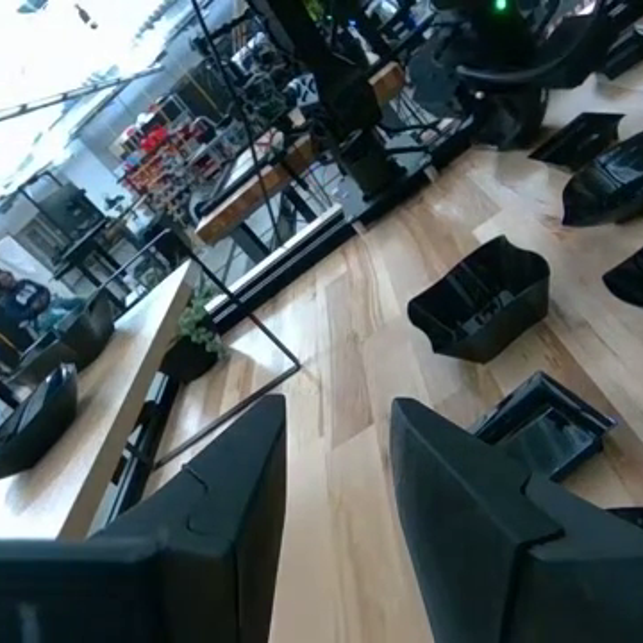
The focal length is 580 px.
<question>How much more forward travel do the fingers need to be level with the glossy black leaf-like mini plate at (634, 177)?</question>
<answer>33.0 centimetres</answer>
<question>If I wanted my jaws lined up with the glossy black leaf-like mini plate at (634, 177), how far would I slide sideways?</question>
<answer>23.4 centimetres right</answer>
